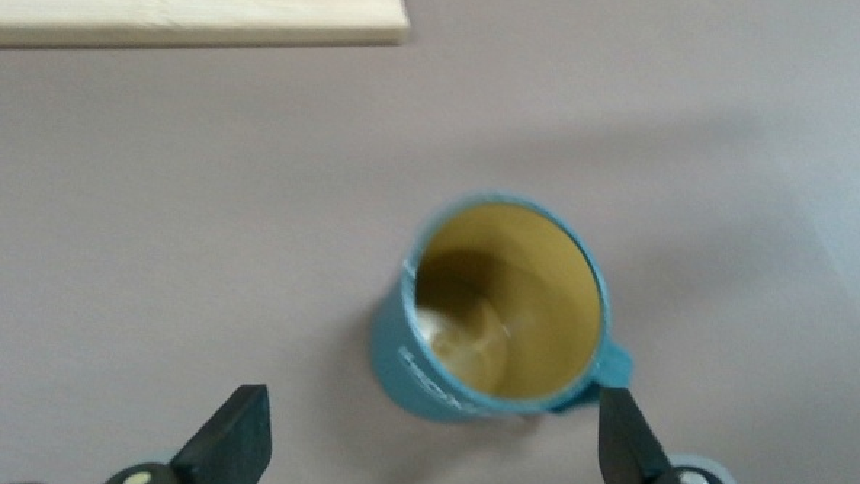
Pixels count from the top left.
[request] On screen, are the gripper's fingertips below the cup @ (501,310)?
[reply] yes
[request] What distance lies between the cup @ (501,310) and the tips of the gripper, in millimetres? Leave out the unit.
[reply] 138
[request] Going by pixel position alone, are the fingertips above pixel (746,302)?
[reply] no
